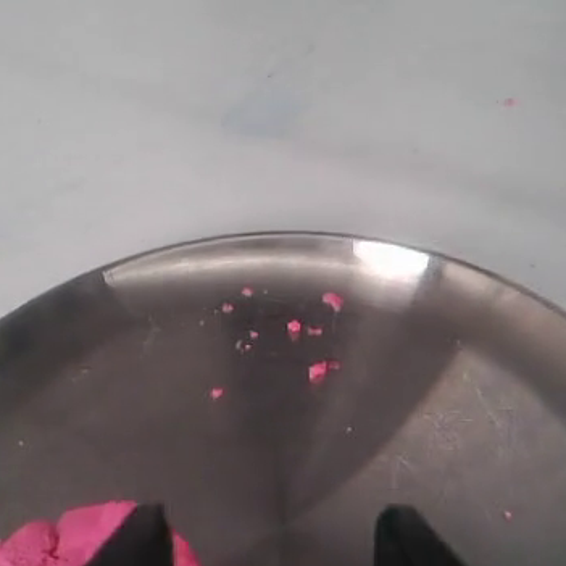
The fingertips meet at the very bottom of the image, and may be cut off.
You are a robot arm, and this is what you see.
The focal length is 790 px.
[request] Would the hand remain short of the dough following a 20 centimetres forward move along its axis? (Y/N)
[reply] N.
[request] Identify whether the dough is left or right of the gripper in the image.
[reply] Left.
[request] Is the robot's tool lined up with the plate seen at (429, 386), allowing 5.1 centimetres of error? (Y/N)
[reply] N.
[request] How far is the plate in front of your fingers, counting only the gripper's forward direction? Roughly is fine.
[reply] 16 centimetres.
